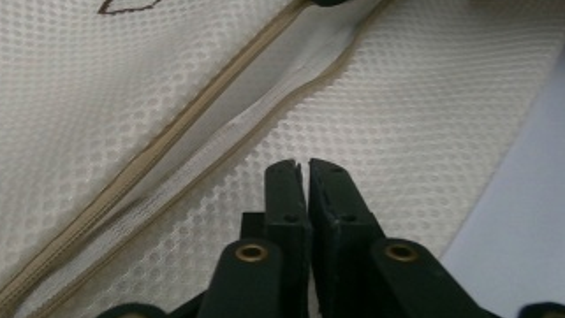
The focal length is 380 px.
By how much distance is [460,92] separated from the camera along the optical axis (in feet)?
0.46

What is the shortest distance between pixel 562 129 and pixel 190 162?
0.13 metres

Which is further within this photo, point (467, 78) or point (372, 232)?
point (467, 78)

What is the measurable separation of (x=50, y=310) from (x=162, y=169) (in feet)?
0.14

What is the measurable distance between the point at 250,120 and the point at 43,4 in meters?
0.10

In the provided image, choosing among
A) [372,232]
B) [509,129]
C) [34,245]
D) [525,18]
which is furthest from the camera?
[525,18]

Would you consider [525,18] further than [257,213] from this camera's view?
Yes

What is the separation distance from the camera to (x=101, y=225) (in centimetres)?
9.3

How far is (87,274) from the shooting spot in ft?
0.28

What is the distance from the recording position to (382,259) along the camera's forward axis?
66 mm

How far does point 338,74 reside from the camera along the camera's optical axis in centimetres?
13.8

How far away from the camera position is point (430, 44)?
156mm

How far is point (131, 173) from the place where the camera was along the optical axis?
0.11 m

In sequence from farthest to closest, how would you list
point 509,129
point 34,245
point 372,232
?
1. point 509,129
2. point 34,245
3. point 372,232

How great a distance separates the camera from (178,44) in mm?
129

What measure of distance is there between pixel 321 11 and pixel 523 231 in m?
0.10

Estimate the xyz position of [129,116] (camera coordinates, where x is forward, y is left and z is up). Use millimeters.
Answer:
(111, 46, 13)

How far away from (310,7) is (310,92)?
3.4 cm

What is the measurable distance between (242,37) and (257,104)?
0.02 meters

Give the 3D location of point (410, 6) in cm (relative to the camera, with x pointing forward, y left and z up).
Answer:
(16.6, -5.4, 6.5)

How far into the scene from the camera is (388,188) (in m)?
0.10

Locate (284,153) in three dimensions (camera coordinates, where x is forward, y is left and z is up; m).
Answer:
(0.106, 0.000, 0.001)

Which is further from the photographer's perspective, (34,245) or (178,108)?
(178,108)
